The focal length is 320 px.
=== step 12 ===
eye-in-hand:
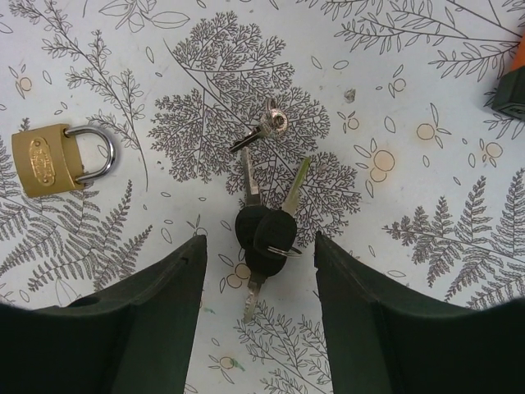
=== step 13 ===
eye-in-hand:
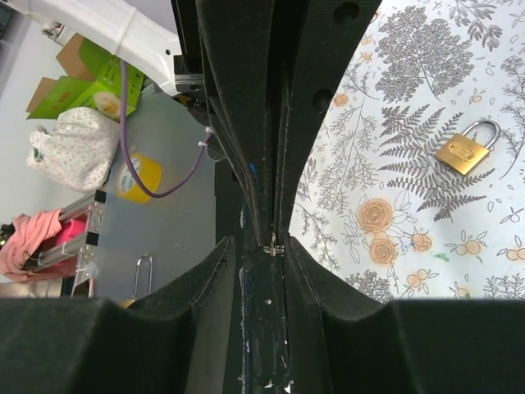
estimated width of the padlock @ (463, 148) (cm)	3.2
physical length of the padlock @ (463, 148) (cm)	5.8
